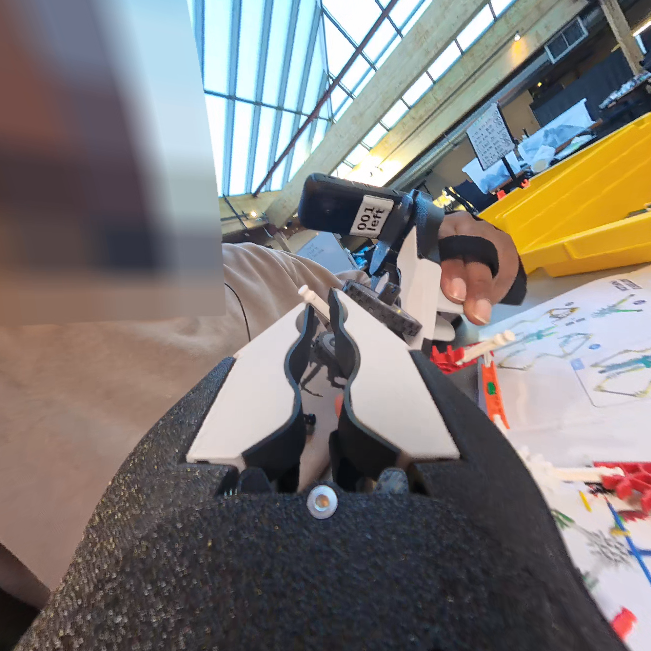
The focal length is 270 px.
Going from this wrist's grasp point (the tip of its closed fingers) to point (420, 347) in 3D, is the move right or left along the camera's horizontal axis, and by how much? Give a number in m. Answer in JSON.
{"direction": "right", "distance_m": 0.051}

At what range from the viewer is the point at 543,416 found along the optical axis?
182mm

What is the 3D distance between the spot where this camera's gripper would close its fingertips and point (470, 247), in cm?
10.5

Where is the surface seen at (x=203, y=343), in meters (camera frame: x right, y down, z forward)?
(-0.122, 0.018, 0.274)

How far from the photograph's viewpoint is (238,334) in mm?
304

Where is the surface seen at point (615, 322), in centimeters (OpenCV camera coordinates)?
(23.0, -0.2, 21.7)

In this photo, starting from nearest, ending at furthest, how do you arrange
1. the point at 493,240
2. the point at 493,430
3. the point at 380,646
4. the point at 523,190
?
1. the point at 380,646
2. the point at 493,430
3. the point at 493,240
4. the point at 523,190

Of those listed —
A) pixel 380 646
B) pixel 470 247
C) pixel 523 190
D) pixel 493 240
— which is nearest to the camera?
pixel 380 646

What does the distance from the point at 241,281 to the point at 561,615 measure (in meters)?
0.352

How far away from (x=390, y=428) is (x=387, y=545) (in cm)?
2.7

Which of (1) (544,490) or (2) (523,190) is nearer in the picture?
(1) (544,490)

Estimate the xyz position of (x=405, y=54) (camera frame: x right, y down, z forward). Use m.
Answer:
(1.272, -4.296, 4.334)

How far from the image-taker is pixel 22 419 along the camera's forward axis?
0.178 meters

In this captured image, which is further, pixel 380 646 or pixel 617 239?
pixel 617 239

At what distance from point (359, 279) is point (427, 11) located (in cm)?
592.5

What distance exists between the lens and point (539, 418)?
0.599 ft

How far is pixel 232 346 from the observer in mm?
290

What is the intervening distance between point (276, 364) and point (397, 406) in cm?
4.0

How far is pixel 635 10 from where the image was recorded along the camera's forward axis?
4420 mm

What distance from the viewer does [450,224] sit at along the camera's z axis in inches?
8.41

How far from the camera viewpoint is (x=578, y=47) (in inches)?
195.08

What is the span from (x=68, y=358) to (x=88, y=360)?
11mm

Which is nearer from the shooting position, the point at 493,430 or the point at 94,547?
the point at 94,547

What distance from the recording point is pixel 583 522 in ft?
0.400

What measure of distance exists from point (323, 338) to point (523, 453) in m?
0.130

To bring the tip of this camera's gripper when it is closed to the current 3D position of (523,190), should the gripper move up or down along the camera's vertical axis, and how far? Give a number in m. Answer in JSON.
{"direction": "up", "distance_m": 0.281}

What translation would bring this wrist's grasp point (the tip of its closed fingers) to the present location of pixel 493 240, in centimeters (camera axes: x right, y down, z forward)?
(12.8, -5.0, 5.6)
